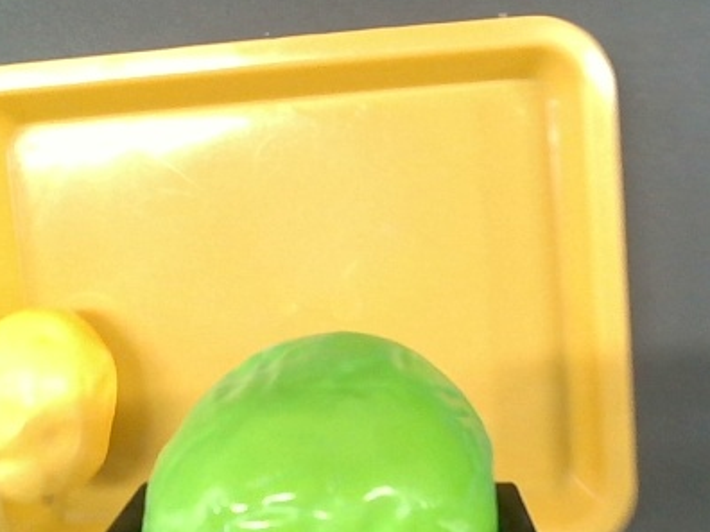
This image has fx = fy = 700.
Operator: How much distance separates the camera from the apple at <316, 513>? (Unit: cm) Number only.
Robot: 12.4
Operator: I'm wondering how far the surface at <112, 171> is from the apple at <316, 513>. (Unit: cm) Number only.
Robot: 28.3
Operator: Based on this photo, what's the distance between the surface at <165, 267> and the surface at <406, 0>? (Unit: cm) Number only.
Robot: 18.5
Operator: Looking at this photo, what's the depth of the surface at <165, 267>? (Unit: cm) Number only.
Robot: 36.5
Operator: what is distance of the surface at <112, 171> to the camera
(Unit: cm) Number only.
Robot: 36.2
